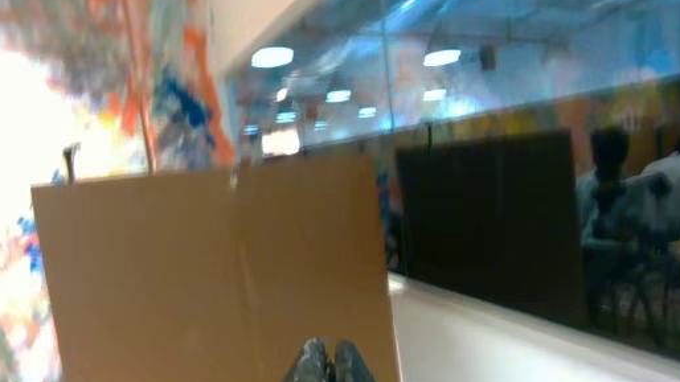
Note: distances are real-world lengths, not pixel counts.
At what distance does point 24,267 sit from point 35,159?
1.704 ft

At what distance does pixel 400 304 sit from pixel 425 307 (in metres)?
0.109

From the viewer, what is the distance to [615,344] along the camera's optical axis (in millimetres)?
735

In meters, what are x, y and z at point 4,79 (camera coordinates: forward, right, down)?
(1.962, -1.558, -0.516)

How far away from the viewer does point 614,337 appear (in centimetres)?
75.1

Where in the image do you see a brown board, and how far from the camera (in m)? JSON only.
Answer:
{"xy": [217, 295], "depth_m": 0.991}

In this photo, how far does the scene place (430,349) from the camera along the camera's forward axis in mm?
1115

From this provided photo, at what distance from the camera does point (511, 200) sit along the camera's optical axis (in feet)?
3.456

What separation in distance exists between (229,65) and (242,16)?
0.326 m

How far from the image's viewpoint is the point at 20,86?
1995mm

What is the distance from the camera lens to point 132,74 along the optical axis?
2255mm

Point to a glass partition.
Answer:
(510, 123)

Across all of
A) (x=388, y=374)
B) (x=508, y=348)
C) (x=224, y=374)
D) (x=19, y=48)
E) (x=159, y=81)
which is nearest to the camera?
(x=508, y=348)

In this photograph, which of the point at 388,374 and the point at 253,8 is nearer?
the point at 388,374

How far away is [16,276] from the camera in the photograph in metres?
1.972

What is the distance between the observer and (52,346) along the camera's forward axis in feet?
6.693

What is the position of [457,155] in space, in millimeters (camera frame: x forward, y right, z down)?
(1198, 323, -98)

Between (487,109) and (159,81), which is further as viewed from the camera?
(159,81)

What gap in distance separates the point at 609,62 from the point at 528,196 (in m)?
0.321
